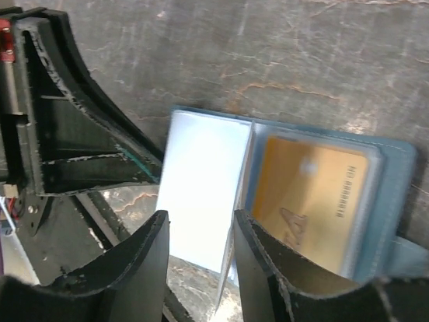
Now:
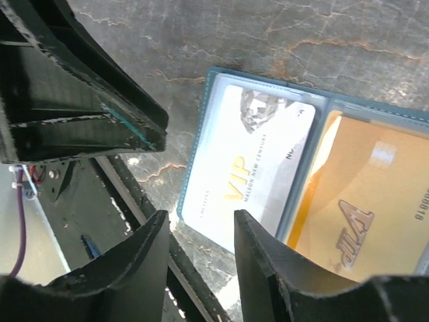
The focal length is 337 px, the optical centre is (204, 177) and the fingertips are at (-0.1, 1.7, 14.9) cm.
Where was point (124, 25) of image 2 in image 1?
[99, 71]
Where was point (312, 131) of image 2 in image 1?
[256, 152]
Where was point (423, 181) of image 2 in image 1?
[339, 185]
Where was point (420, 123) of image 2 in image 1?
[332, 139]
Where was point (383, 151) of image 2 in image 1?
[307, 163]
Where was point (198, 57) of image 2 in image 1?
[165, 99]
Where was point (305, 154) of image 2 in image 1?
[251, 172]
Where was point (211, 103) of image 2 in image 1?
[173, 135]
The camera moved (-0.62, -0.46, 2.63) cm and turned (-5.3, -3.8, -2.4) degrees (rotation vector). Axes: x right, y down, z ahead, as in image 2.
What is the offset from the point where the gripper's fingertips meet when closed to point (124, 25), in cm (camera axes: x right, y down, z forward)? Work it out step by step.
Match in image 1: (99, 71)
Lens distortion: small
Corrected for the turn = (99, 71) rotated by (5.3, 3.8, 2.4) degrees = (125, 34)
Shift in y = 34 - 25 = 9 px, too small to triangulate
Estimated depth ≈ 27.8 cm
Right of the camera ≈ -6.6 cm
Down from the camera ≈ -12.7 cm
From the fingertips = (right, down, depth) - fingertips = (-6.6, -12.7, 27.8) - (-0.1, 1.7, 14.9) = (-6.5, -14.4, 12.9) cm
Would the fingertips close on that exact spot? no
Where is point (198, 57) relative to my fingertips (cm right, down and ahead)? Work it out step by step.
Match in image 1: (165, 99)
Lens distortion: small
Corrected for the turn = (165, 99) rotated by (5.3, 3.8, 2.4) degrees = (191, 65)
Shift in y = 65 - 57 = 8 px, too small to triangulate
Estimated depth ≈ 22.1 cm
Right of the camera = (x - centre x) · depth / focal length = (198 - 204) · 22.1 / 337 = -0.4 cm
Down from the camera = (y - centre y) · depth / focal length = (57 - 177) · 22.1 / 337 = -7.9 cm
From the fingertips = (right, down, depth) - fingertips = (-0.4, -7.9, 22.1) - (-0.1, 1.7, 14.9) = (-0.3, -9.6, 7.2) cm
Would the fingertips close on that exact spot? no
